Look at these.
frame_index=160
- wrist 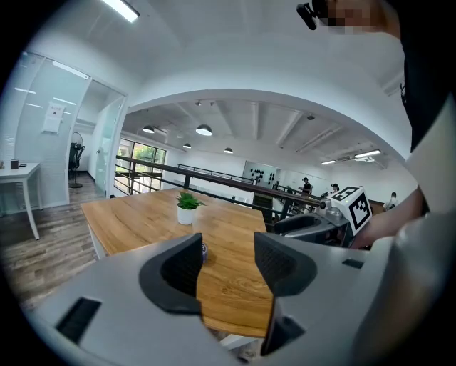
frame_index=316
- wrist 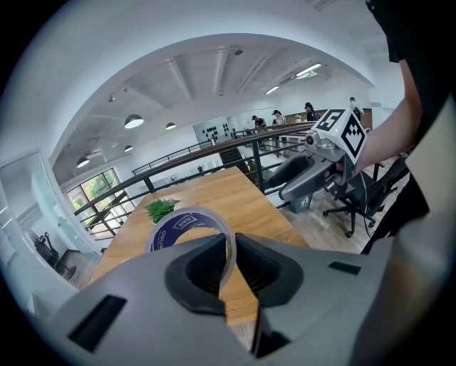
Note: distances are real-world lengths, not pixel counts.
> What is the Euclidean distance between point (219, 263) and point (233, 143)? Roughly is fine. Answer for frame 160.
651 cm
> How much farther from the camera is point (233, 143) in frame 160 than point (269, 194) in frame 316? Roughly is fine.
476 cm
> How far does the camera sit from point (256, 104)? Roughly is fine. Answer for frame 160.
319 cm
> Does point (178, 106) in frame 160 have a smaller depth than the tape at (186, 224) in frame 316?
no
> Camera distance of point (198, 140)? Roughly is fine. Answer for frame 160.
679 cm
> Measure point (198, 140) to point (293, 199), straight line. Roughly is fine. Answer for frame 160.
698 cm
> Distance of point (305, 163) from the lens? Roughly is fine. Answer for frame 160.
539 cm
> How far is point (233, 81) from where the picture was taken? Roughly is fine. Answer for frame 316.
405 cm
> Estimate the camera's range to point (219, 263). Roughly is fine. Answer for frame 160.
34 cm
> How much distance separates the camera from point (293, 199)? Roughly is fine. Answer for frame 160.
109 cm
